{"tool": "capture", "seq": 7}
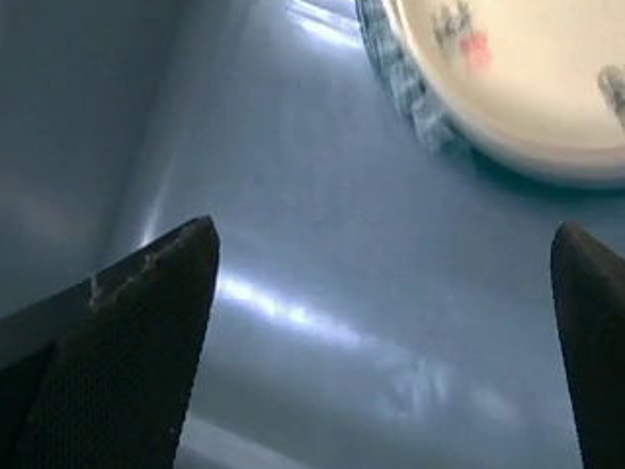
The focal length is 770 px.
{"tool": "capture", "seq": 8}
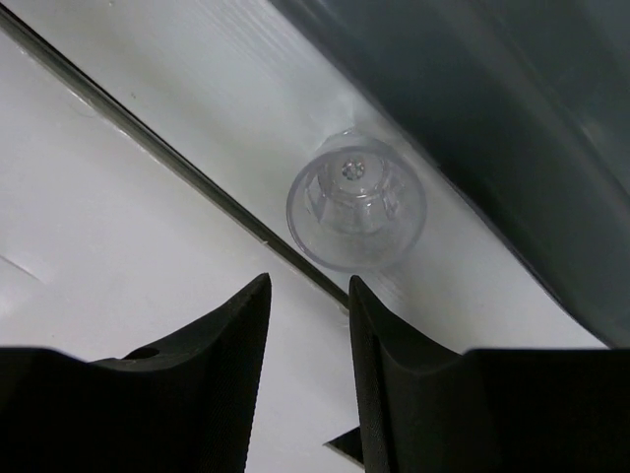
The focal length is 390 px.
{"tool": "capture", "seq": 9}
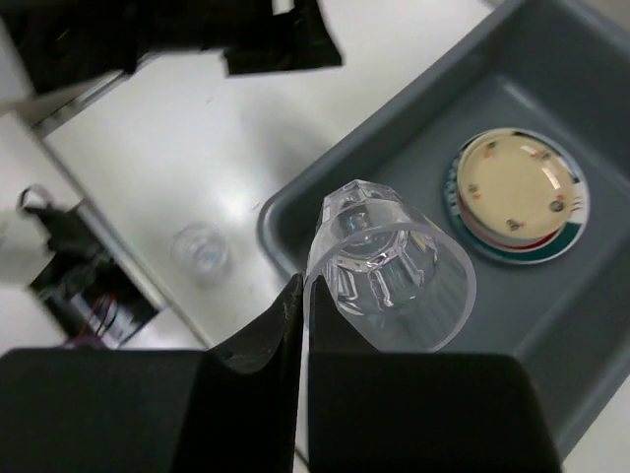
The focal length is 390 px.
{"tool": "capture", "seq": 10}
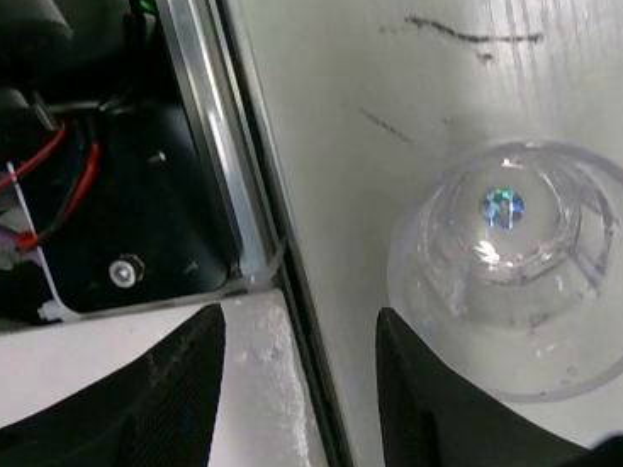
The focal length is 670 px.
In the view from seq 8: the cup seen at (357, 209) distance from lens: 247 mm
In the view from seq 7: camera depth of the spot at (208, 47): 353 mm
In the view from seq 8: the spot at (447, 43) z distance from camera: 198 mm
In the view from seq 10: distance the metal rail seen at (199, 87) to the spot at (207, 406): 121 mm
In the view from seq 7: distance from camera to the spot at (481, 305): 362 mm
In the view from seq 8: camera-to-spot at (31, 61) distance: 212 mm
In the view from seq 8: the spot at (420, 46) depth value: 200 mm
